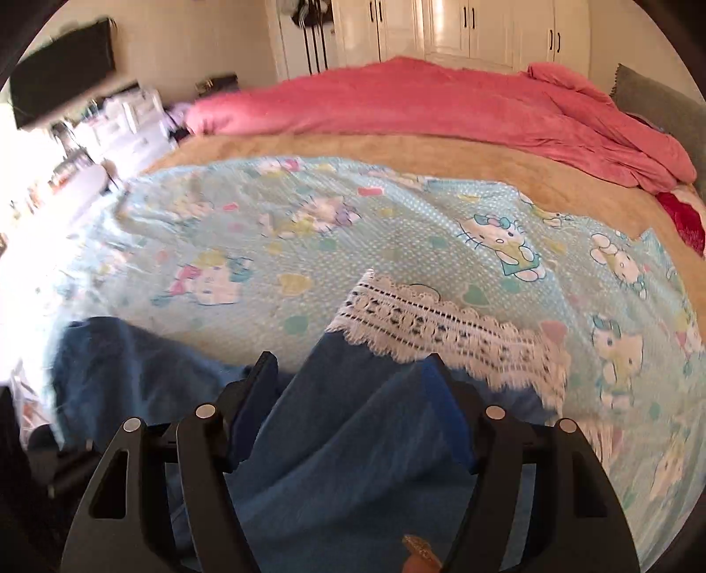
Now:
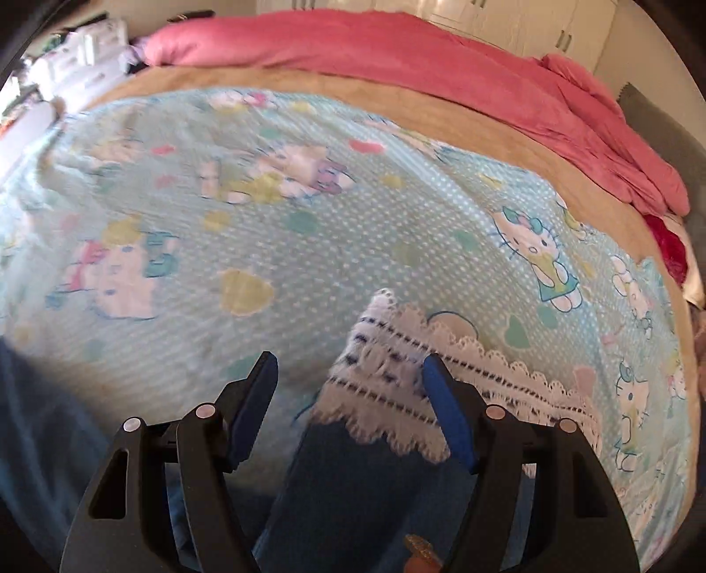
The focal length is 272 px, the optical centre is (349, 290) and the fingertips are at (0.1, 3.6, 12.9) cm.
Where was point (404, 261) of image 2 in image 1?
[390, 258]
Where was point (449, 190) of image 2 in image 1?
[427, 211]
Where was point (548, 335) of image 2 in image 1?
[510, 298]
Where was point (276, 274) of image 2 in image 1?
[313, 273]
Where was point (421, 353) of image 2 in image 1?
[392, 299]
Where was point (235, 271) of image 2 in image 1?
[288, 274]
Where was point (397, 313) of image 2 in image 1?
[375, 279]
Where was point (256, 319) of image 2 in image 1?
[301, 296]
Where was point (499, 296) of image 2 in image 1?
[461, 273]
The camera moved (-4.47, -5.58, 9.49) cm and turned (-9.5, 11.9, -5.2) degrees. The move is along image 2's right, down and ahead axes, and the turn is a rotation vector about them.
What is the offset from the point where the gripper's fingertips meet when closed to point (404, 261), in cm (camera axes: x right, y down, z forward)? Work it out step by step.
In image 1: (390, 258)
Lens distortion: small
Without the rotation = (390, 258) rotated by (9.5, -11.9, 5.2) degrees = (338, 213)
Shift in x = 338 - 404 = -66 px
Pixels from centre = 338 - 349 = -11 px
Depth = (focal length * move right - pixels from centre * move ahead) / shift = (272 * (-4.47) - (-11) * 9.49) / (-66) = (-1215.84 - (-104.39)) / (-66) = -1111.45 / (-66) = 16.8 cm
Right of the camera = (x - centre x) * depth / focal length = (404 - 349) * 16.8 / 272 = 3.4 cm
Down from the camera = (y - centre y) * depth / focal length = (261 - 290) * 16.8 / 272 = -1.8 cm
Offset = (right, down, depth) - fingertips = (3.4, -1.8, 16.8) - (0.1, 3.6, 12.9) = (3.3, -5.4, 3.9) cm
Would the fingertips close on that exact spot? no
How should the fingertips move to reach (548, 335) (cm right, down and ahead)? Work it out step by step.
In image 1: (510, 298)
Lens distortion: too large to triangulate
Depth by eye: about 15.8 cm
Right of the camera: about 14.6 cm
Down from the camera: about 3.4 cm
Offset = (right, down, depth) - fingertips = (14.6, 3.4, 15.8) - (0.1, 3.6, 12.9) = (14.5, -0.2, 2.9) cm
Would the fingertips close on that exact spot? no
